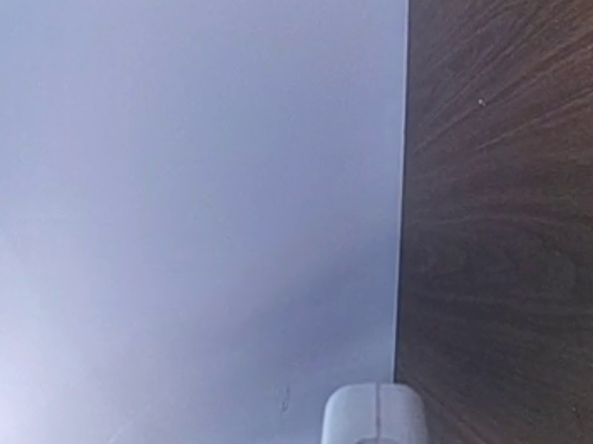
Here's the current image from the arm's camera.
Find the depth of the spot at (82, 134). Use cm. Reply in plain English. The distance from the camera to the spot at (82, 134) is 77.2 centimetres.
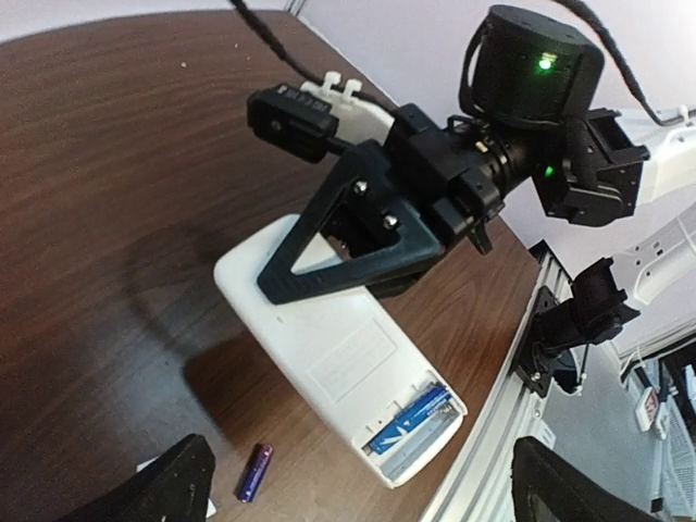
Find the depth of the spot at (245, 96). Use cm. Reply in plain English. The distance from the camera to the spot at (245, 96) is 40.5 centimetres.
